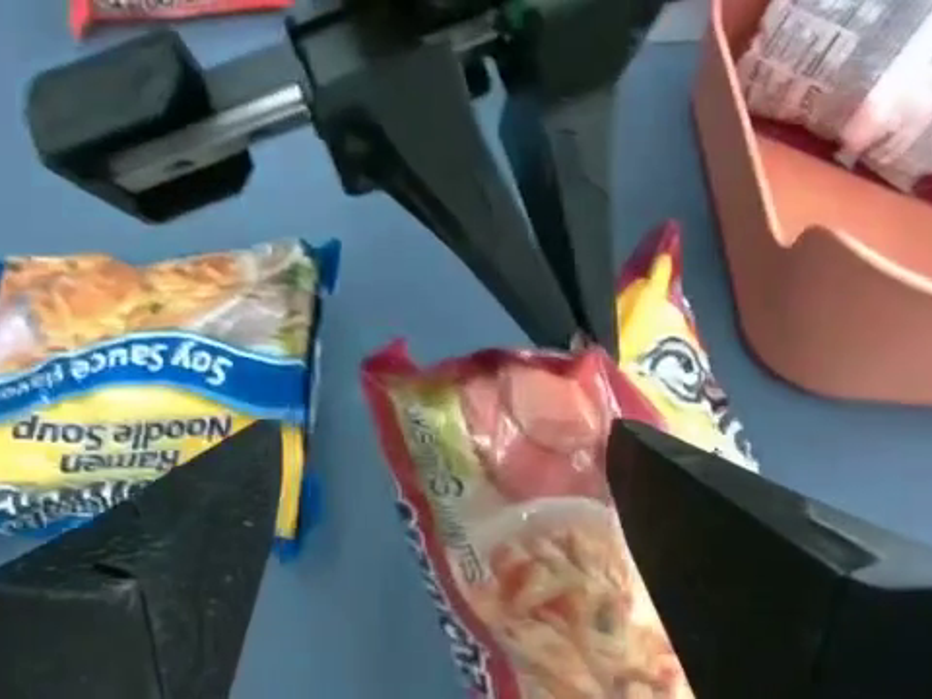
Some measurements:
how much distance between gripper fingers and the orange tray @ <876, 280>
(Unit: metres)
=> roughly 0.127 m
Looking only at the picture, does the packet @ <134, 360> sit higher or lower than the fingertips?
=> higher
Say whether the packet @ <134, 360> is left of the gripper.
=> yes
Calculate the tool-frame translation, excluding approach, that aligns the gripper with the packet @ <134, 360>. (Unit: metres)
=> 0.097 m to the left, 0.021 m down
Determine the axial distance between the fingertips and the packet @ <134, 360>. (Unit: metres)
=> roughly 0.096 m
